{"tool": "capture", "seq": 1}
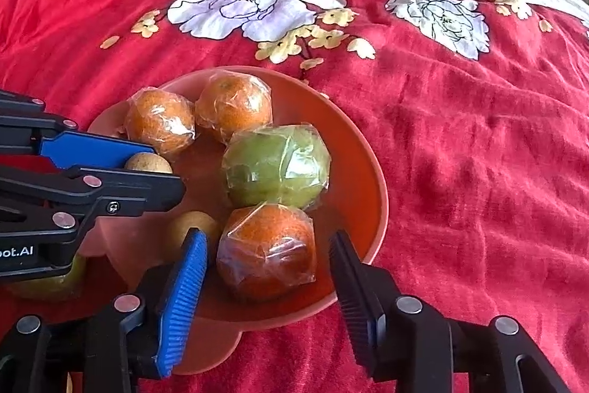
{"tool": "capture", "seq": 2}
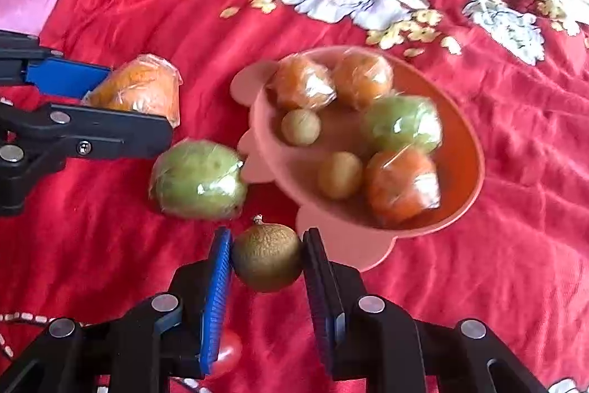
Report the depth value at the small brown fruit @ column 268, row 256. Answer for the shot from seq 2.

The small brown fruit @ column 268, row 256 sits about 10.8 cm away.

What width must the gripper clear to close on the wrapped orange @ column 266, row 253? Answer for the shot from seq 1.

About 3.8 cm across.

